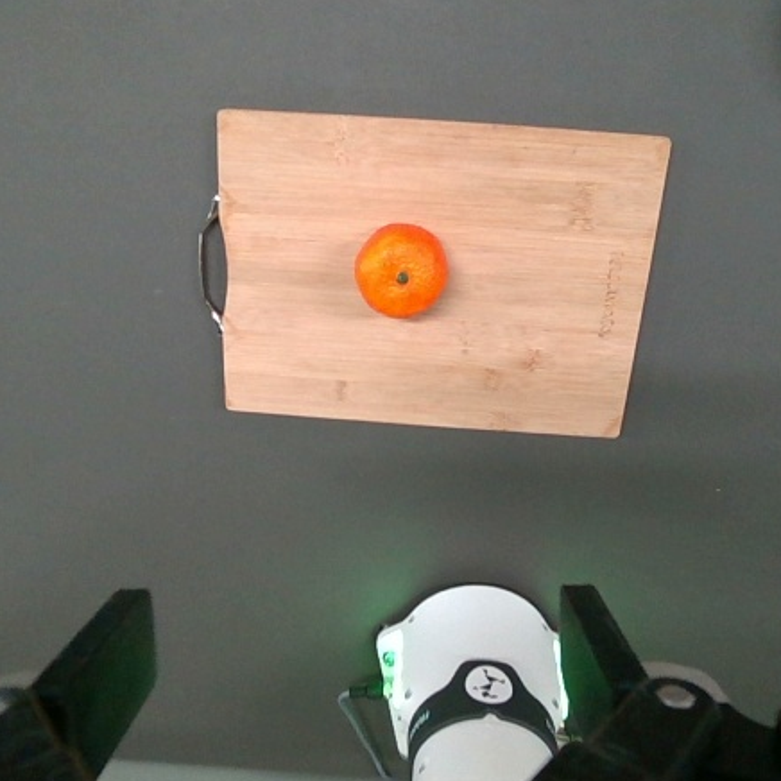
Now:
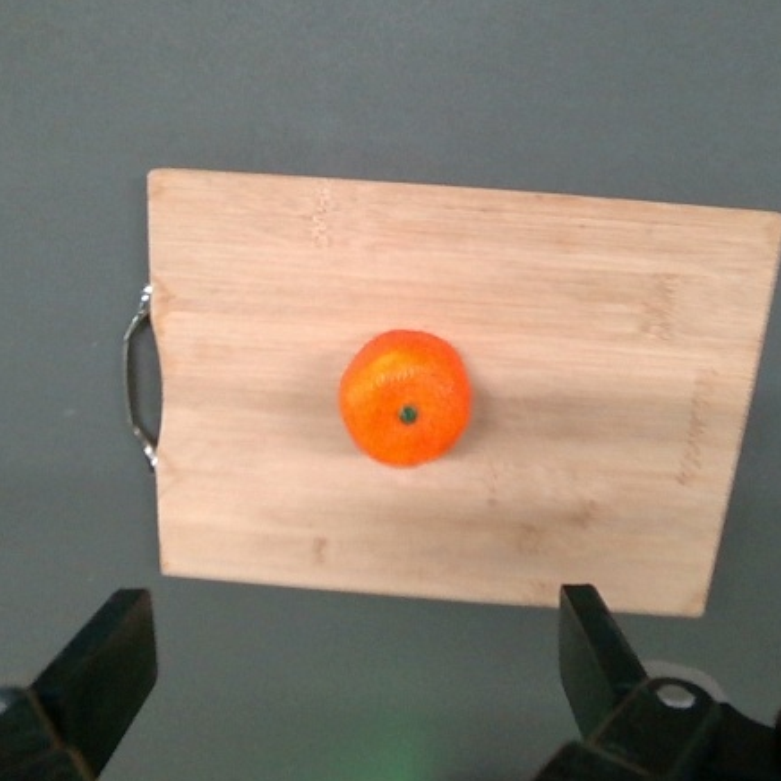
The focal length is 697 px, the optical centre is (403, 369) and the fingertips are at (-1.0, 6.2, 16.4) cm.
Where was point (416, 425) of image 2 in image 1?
[408, 285]
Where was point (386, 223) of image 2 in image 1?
[386, 147]
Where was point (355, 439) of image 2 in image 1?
[365, 298]
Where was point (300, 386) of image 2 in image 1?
[326, 266]
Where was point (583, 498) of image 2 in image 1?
[530, 348]
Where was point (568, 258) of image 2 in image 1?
[517, 171]
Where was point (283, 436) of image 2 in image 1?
[314, 304]
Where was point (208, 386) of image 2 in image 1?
[260, 268]
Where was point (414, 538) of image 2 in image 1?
[410, 380]
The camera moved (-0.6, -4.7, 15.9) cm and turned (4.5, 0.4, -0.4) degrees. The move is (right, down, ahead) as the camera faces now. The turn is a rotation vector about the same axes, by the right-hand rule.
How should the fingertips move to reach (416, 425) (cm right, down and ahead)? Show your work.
In image 1: (408, 285)
Lens distortion: small
Without the rotation = (408, 285) rotated by (-4.5, -0.4, 0.4) degrees = (404, 340)
Shift in y = 340 − 425 = -85 px
Pixels from centre = 340 − 369 = -29 px
Depth = (focal length × move down − pixels from centre × move ahead) / shift = (697 × (-4.7) − (-29) × 15.9) / (-85) = (-3275.9 − (-461.1)) / (-85) = -2814.8 / (-85) = 33.1 cm
Right of the camera = (x − centre x) × depth / focal length = (416 − 403) × 33.1 / 697 = 0.6 cm
Down from the camera = (y − centre y) × depth / focal length = (425 − 369) × 33.1 / 697 = 2.7 cm
Offset = (right, down, depth) − fingertips = (0.6, 2.7, 33.1) − (-1.0, 6.2, 16.4) = (1.6, -3.5, 16.7) cm
Would the fingertips close on that exact spot? no
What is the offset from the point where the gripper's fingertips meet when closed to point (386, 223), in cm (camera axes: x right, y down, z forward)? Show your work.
In image 1: (386, 147)
Lens distortion: small, but the parallax is too slight for a reliable depth
Depth by eye ≈ 36.3 cm
Right of the camera = (x − centre x) × depth / focal length = (386 − 403) × 36.3 / 697 = -0.9 cm
Down from the camera = (y − centre y) × depth / focal length = (223 − 369) × 36.3 / 697 = -7.6 cm
Offset = (right, down, depth) − fingertips = (-0.9, -7.6, 36.3) − (-1.0, 6.2, 16.4) = (0.1, -13.8, 19.9) cm
Would the fingertips close on that exact spot? no
